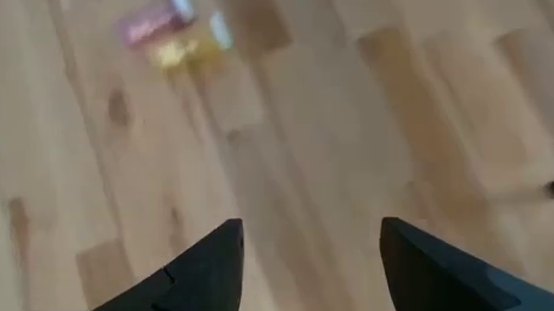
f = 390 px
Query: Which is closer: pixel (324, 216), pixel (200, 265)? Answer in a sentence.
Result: Between pixel (324, 216) and pixel (200, 265), the one that comes first in depth is pixel (200, 265).
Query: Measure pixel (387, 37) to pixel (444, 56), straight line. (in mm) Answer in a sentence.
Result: The straight-line distance between pixel (387, 37) and pixel (444, 56) is 45 mm.
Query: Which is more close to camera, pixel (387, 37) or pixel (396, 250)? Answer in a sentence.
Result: Comparing how far pixel (387, 37) and pixel (396, 250) are from the camera, the nearer is pixel (396, 250).
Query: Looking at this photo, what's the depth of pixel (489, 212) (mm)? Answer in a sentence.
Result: Pixel (489, 212) sits 262 mm from the camera.
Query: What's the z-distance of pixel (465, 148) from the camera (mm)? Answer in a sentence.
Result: In camera coordinates, pixel (465, 148) has a depth of 274 mm.
